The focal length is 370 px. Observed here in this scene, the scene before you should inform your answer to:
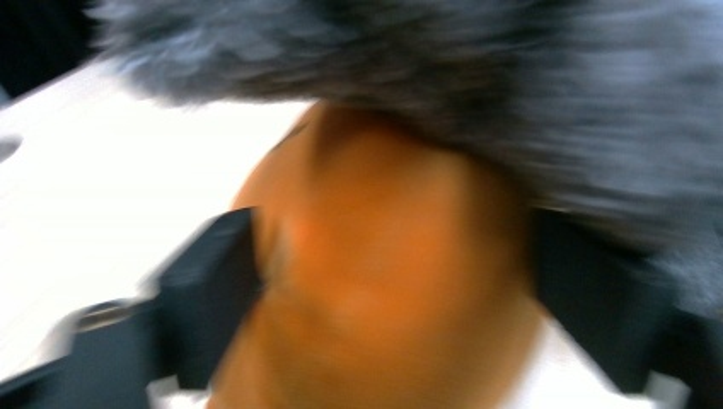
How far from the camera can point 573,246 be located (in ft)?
0.232

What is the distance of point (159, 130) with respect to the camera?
34.5 centimetres

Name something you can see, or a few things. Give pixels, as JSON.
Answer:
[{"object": "cloth", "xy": [512, 94]}, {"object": "ball", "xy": [375, 282]}]

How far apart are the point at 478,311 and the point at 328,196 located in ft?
0.151

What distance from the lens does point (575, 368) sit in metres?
0.164

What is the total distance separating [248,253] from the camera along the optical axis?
81 mm

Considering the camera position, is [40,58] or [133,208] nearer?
[133,208]

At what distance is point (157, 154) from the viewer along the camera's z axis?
317 millimetres

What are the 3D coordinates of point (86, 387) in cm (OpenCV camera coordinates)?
(-3.4, 2.3, 4.6)

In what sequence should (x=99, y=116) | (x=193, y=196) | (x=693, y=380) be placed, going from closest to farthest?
(x=693, y=380) < (x=193, y=196) < (x=99, y=116)

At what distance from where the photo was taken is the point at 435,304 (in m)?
0.086

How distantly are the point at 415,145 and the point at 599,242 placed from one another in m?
0.042

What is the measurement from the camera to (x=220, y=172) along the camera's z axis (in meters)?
0.289

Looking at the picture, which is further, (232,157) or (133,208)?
(232,157)

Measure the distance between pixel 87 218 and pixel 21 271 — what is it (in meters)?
0.049

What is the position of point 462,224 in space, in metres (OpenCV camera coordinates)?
(0.024, 0.004, 0.086)

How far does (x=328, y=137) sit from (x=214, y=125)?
0.942 feet

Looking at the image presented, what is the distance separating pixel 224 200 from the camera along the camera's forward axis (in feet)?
0.871
